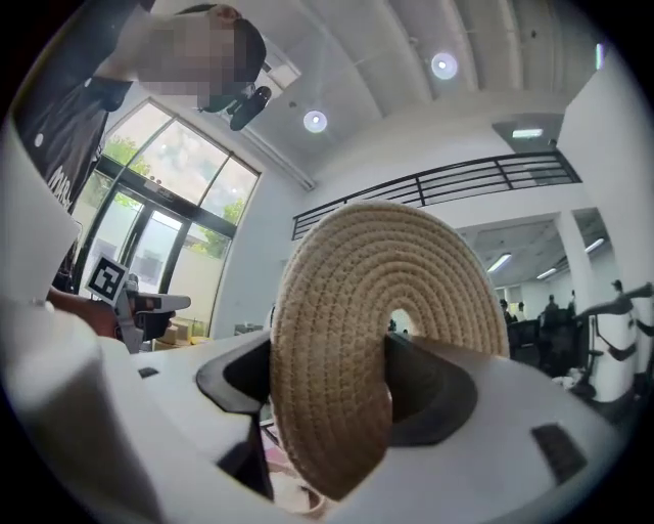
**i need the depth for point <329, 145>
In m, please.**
4.304 metres

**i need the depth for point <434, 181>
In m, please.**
2.271 metres

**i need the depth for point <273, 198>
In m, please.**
3.717 metres

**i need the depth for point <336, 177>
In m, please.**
3.842 metres

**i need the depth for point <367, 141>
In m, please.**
3.536 metres

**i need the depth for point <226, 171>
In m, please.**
2.984 metres

